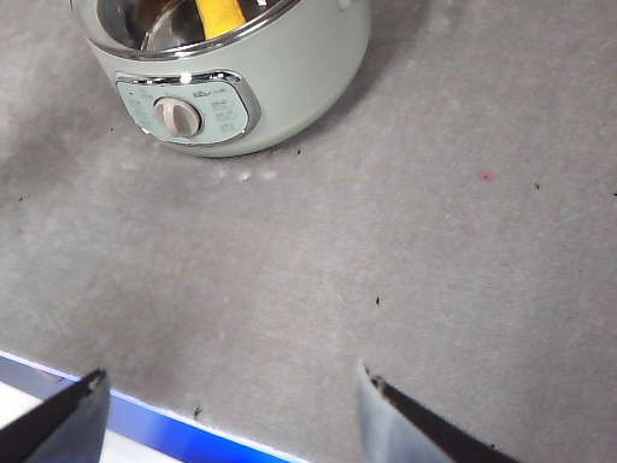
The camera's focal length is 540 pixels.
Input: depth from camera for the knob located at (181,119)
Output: 17.1 inches
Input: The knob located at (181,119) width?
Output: 1.5 inches
